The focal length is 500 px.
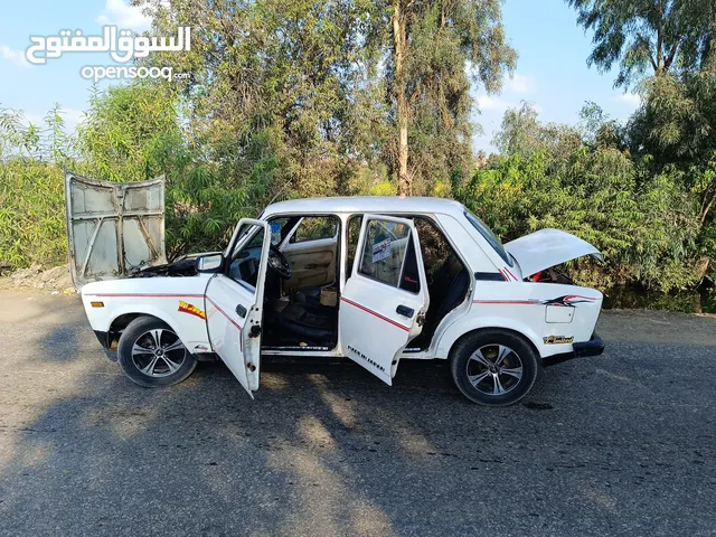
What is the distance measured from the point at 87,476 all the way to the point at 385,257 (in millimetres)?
2646

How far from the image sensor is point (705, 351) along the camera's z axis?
19.6 feet

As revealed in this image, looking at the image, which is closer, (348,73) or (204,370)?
(204,370)

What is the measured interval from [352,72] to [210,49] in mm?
3716

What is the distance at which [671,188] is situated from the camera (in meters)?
10.2

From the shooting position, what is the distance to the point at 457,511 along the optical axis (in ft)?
9.72

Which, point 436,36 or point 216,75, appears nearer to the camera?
point 216,75

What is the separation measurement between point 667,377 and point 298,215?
13.3ft

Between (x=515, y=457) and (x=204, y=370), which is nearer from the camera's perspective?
(x=515, y=457)

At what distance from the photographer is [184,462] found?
3.48m

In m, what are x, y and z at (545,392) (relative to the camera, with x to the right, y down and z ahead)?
(1.76, 1.16, 4.65)

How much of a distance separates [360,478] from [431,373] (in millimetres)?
1962

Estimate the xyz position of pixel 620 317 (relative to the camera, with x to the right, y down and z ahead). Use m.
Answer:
(4.05, 0.75, 7.68)

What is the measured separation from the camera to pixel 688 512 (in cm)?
295

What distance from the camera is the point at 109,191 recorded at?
637 centimetres

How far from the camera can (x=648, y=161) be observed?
10.7m

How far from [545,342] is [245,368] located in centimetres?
242

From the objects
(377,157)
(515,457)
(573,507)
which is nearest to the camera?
(573,507)

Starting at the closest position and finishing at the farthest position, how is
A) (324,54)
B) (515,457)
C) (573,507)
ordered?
1. (573,507)
2. (515,457)
3. (324,54)

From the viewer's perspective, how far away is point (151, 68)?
12.6 m

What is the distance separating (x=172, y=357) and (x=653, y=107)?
1055cm

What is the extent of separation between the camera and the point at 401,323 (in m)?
3.75

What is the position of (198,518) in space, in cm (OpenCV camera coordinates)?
(-93, 146, 291)
